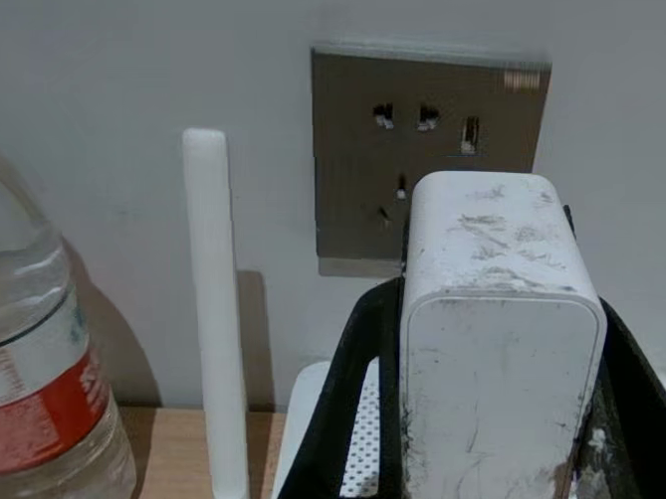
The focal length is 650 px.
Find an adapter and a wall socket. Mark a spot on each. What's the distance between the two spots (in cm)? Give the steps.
Adapter: pixel (498, 343), depth ≈ 8.9 cm
Wall socket: pixel (425, 156), depth ≈ 24.8 cm
Offset across the image ≈ 7.0 cm
Depth offset = 24.8 − 8.9 = 15.9 cm
Total distance = √(offset across the image² + depth offset²) = √(7.0² + 15.9²) = 17.4 cm
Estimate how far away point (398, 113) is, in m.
0.236
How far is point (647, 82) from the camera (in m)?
0.241
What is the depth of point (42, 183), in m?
0.261
